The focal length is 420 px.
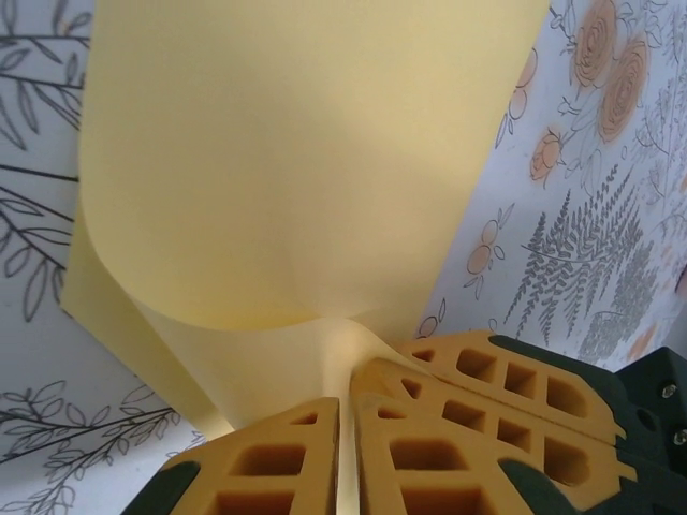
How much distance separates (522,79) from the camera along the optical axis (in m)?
0.123

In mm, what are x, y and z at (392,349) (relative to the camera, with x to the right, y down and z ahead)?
(15, 25, 116)

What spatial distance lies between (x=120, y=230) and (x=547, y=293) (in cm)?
19.1

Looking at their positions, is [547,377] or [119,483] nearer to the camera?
[119,483]

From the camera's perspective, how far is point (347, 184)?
95 mm

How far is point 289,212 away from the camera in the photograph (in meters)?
0.088

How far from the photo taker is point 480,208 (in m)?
0.134

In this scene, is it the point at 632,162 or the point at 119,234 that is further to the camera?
the point at 632,162

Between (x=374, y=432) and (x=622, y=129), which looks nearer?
(x=374, y=432)

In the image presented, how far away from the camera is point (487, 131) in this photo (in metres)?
0.122

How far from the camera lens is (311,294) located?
101 millimetres

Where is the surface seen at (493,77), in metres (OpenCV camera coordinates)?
(0.042, -0.049, 0.114)

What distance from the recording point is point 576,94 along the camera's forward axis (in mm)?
147

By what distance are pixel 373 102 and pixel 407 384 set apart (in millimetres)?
70

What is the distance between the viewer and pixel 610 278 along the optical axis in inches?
10.20

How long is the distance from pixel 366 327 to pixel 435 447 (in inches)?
1.94

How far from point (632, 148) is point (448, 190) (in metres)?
0.141

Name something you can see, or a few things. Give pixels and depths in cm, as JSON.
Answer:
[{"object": "sheet", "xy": [301, 161], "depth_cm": 8.5}]
